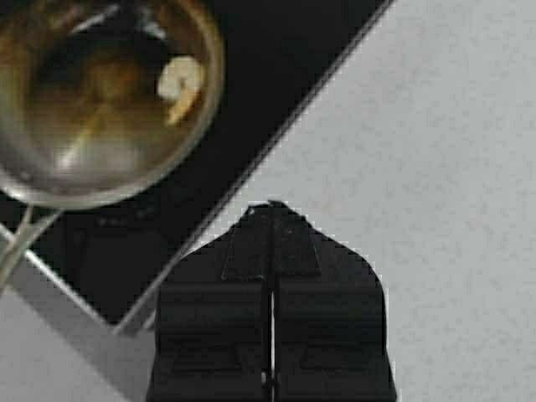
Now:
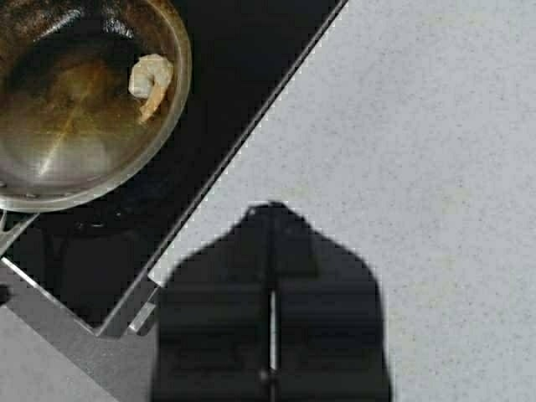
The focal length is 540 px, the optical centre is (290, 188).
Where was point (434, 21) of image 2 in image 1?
[465, 41]
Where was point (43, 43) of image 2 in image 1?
[77, 37]
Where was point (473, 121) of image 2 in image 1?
[499, 144]
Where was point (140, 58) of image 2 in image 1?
[173, 58]
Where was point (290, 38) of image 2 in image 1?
[321, 50]
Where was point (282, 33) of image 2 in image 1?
[313, 44]
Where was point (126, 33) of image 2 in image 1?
[159, 34]
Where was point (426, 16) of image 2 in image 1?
[458, 36]
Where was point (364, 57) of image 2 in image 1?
[394, 73]
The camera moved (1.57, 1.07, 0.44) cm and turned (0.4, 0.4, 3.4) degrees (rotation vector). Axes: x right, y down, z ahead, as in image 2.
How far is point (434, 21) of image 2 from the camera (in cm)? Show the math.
Match in image 1: (465, 41)
Lens distortion: small
Without the rotation = (465, 41) rotated by (-0.4, -0.4, -3.4) degrees = (452, 35)
Parallax in x = 452 - 434 = 18 px
Pixels from centre = 452 - 290 = 162 px
Depth = (focal length × move right - pixels from centre × move ahead) / parallax = (540 × 1.57 - 162 × 0.44) / 18 = (847.8 - 71.28) / 18 = 776.52 / 18 = 43.1 cm
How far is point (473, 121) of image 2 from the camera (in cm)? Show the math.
Match in image 1: (499, 144)
Lens distortion: small
Without the rotation = (499, 144) rotated by (-0.4, -0.4, -3.4) degrees = (492, 136)
Parallax in x = 492 - 473 = 19 px
Pixels from centre = 492 - 290 = 202 px
Depth = (focal length × move right - pixels from centre × move ahead) / parallax = (540 × 1.57 - 202 × 0.44) / 19 = (847.8 - 88.88) / 19 = 758.92 / 19 = 39.9 cm
